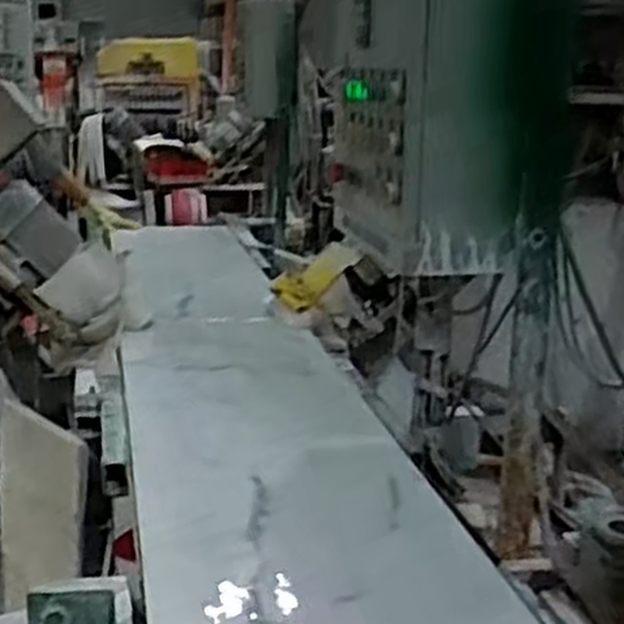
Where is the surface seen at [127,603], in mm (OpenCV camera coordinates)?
(-235, 373, 1212)

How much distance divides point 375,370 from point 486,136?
121.9 cm

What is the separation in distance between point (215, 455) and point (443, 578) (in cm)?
48.2

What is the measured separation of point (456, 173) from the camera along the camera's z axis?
1.26 meters

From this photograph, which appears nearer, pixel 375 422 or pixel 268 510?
pixel 268 510

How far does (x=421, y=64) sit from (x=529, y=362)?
0.42 m

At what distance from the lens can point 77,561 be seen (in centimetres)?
176.1

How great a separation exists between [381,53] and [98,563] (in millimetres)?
1039

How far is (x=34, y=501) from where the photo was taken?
1833mm

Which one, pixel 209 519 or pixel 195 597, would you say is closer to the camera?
pixel 195 597

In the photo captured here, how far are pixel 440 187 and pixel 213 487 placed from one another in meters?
0.55

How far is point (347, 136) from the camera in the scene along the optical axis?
149.3cm

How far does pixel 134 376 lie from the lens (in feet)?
6.25

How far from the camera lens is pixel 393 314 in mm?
2340

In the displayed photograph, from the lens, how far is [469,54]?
4.003ft

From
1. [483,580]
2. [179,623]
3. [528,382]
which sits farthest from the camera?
[528,382]

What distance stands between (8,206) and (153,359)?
0.49m

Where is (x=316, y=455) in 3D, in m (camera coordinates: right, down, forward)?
(0.005, 0.223, 1.503)

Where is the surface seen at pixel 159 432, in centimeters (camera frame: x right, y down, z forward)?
(-26.4, 20.8, 164.5)

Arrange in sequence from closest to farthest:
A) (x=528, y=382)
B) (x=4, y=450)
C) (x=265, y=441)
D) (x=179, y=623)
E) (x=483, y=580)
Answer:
(x=179, y=623) → (x=483, y=580) → (x=528, y=382) → (x=265, y=441) → (x=4, y=450)

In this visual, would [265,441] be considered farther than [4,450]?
No

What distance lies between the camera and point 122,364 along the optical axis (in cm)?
199.1

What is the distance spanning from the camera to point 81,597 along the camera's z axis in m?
1.24
